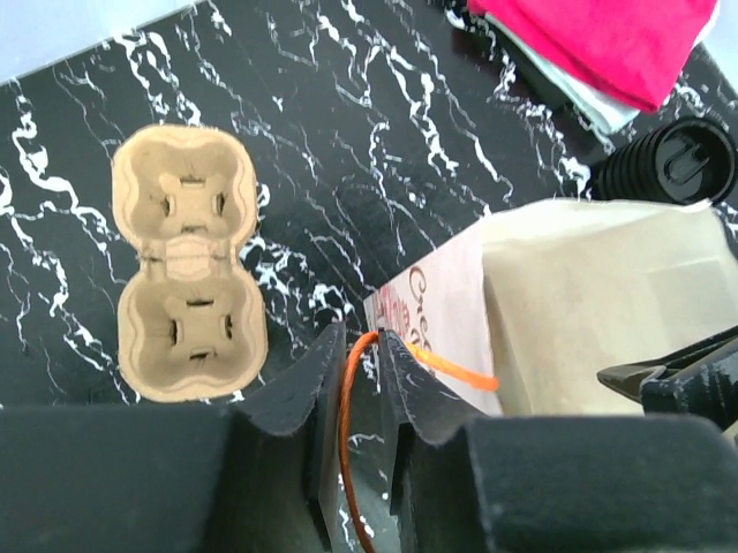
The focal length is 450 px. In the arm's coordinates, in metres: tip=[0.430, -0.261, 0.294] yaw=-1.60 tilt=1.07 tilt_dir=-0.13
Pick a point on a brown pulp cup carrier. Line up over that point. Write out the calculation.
Brown pulp cup carrier: at (190, 308)
Where the gripper would land: (310, 358)
Gap right in the image ≈ -0.104 m
Gap up in the image ≈ 0.039 m
Image right, in the arm's axes = (cos(yaw), sin(yaw)) = (cos(-1.60), sin(-1.60)) = (-0.029, -1.000)
Image up, in the arm's axes = (-sin(yaw), cos(yaw)) = (1.000, -0.029)
Move = gap right × image right + gap up × image up = -0.104 × (-0.029, -1.000) + 0.039 × (1.000, -0.029) = (0.042, 0.103) m
Target = tip + move = (0.430, -0.261) + (0.042, 0.103) = (0.472, -0.158) m
Length of the move = √(0.042² + 0.103²) = 0.111 m
Lined up before the move (within 0.02 m)? 0.111 ≥ 0.02, so no
